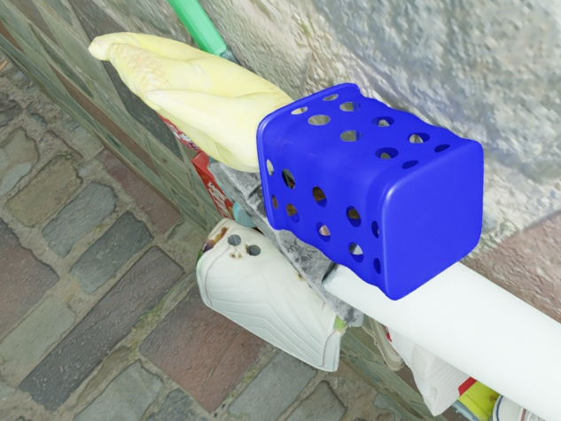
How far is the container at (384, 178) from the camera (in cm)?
49.3
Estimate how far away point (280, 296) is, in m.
0.935
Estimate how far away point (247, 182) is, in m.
1.006
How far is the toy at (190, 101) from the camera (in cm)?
56.4
